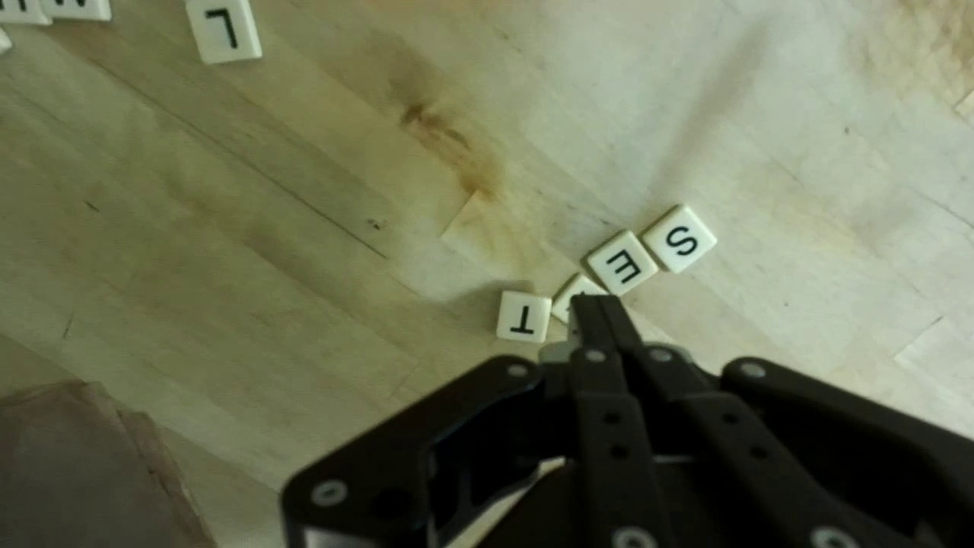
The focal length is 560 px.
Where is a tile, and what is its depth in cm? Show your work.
Location: (620, 261)
Opposite edges: (600, 279), (644, 248)
Size in the image = sqrt((644 - 600)^2 + (279 - 248)^2) = 54 px
True size ≈ 1.9 cm
Distance = focal length * true size / size in the image = 560 * 1.9 / 54 = 19.7 cm
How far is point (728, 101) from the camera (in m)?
0.182
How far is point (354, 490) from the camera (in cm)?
8.6
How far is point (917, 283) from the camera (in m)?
0.203
